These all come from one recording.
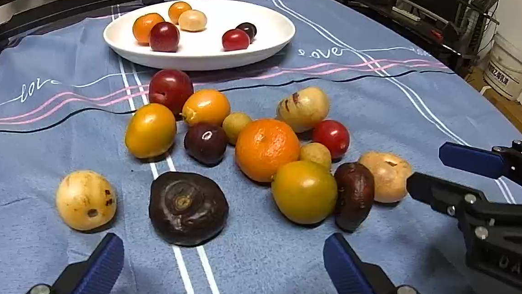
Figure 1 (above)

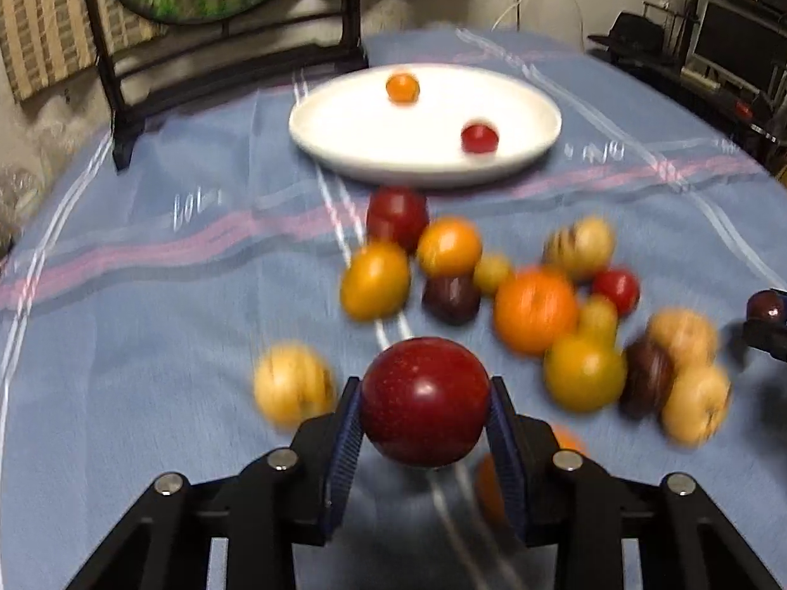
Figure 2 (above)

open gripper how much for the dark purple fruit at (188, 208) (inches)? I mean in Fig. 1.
My estimate is 1.8 inches.
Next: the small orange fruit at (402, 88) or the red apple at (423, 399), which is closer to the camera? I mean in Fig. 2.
The closer one is the red apple.
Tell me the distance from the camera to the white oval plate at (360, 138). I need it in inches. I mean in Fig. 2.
Looks like 13.6 inches.
